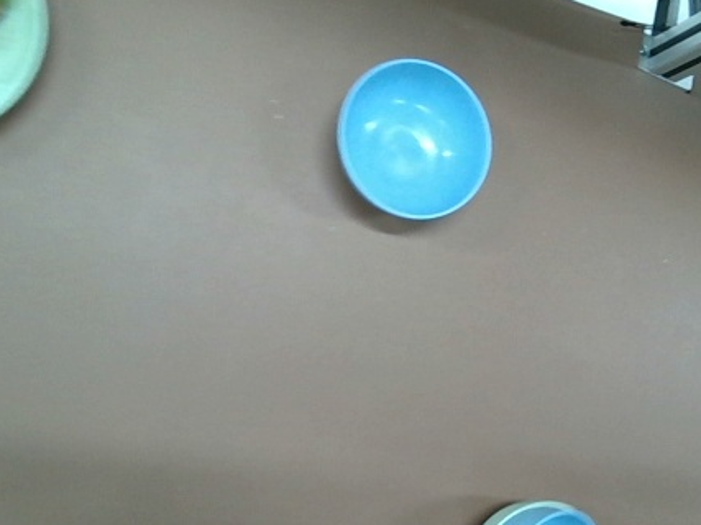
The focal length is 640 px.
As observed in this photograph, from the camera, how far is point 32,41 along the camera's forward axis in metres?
0.51

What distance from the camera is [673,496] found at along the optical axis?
25.57 inches

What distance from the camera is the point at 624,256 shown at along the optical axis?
2.135 ft

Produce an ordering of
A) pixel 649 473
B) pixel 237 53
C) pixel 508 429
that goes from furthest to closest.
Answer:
pixel 649 473 > pixel 508 429 > pixel 237 53

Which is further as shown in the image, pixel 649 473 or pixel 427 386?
pixel 649 473

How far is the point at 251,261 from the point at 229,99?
0.456 ft

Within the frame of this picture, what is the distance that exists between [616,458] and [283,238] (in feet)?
1.35

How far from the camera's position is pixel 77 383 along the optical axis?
1.669ft

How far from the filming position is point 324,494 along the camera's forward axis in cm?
55.4

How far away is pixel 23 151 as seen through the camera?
0.52 meters

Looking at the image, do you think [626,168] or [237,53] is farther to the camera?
[626,168]

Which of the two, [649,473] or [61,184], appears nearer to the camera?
[61,184]

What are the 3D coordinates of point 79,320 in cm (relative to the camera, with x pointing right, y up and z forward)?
(-21.3, -4.7, 51.3)

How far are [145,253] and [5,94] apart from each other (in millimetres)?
152

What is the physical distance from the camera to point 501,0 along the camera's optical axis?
63.3 centimetres

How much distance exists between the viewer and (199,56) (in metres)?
0.56

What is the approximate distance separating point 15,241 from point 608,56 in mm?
582

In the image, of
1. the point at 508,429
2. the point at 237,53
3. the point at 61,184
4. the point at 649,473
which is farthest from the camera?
the point at 649,473

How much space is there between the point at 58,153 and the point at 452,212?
33.9cm

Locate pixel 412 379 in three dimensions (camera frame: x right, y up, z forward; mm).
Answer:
(58, -109, 582)

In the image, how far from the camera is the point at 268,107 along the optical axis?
0.57 m

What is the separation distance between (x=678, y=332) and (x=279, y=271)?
0.43 meters

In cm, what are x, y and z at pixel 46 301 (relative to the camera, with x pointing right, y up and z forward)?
(-23.6, -3.1, 50.8)
